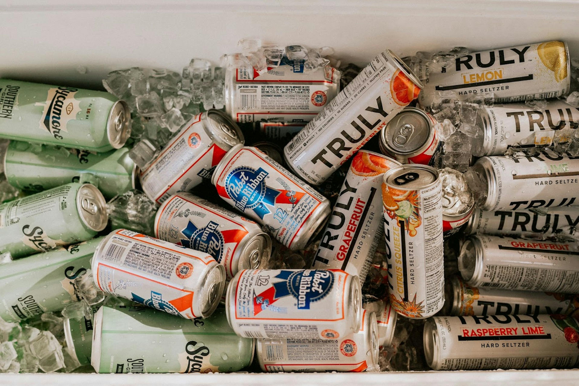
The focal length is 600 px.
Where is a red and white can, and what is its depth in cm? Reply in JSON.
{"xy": [293, 303], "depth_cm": 52.1}
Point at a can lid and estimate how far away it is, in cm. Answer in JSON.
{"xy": [406, 131], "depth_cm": 61.4}
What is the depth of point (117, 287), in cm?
56.0
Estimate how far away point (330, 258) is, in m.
0.60
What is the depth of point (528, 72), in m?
0.61
